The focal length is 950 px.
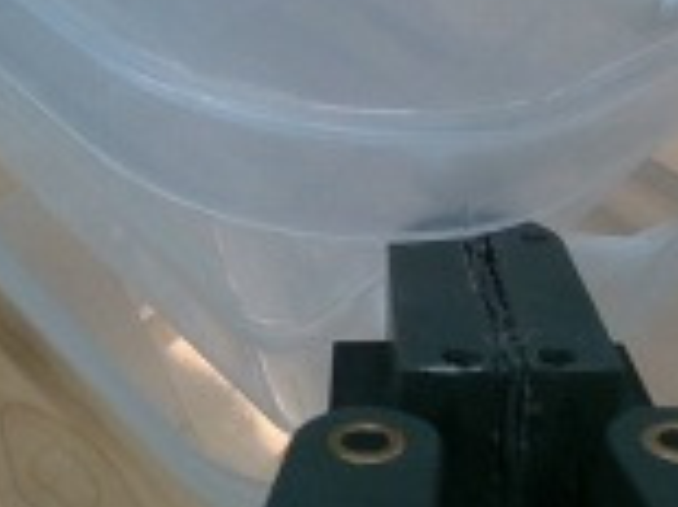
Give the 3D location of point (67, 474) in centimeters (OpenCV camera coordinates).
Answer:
(-7.1, 5.8, 25.6)

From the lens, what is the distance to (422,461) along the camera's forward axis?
0.070 metres

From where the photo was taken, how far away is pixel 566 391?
3.13 inches

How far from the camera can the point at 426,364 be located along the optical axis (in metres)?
0.081

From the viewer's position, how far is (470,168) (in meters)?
0.116

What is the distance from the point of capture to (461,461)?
0.081 m

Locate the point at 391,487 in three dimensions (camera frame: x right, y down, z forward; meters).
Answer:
(0.004, 0.016, 0.067)

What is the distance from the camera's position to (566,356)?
0.272 ft

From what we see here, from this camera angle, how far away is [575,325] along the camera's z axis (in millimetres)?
87

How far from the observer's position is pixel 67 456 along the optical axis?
0.850 ft

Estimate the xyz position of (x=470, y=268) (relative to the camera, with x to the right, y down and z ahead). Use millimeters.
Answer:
(14, 2, 103)

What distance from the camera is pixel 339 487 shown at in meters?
0.067
